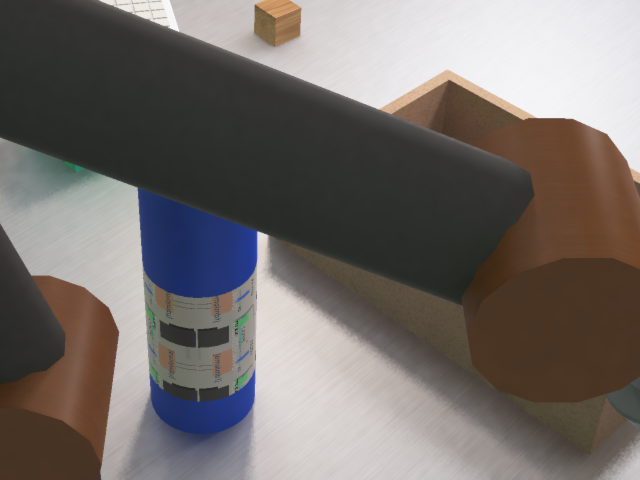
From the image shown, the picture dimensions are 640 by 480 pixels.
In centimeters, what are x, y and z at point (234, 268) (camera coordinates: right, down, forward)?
(-6.3, 2.1, 94.0)

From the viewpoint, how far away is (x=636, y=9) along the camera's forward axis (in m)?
1.59

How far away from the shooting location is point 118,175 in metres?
0.63

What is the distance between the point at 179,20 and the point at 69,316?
78.9 cm

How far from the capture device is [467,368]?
1.11 m

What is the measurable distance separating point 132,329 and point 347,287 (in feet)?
0.67

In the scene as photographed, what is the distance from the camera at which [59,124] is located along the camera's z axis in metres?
0.60

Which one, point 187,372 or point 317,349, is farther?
point 317,349

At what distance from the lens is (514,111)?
4.214ft

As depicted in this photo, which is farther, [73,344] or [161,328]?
[161,328]

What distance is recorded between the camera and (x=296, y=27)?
150.0cm

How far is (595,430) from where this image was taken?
1.03m

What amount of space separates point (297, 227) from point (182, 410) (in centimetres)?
43.8

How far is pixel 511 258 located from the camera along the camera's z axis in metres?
0.62

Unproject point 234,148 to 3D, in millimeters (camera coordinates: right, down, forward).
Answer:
(-41, -44, 607)

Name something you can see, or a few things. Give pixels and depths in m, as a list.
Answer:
- cube [277, 21]: 1.472 m

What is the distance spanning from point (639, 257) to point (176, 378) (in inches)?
19.16

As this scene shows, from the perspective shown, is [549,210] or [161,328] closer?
[549,210]
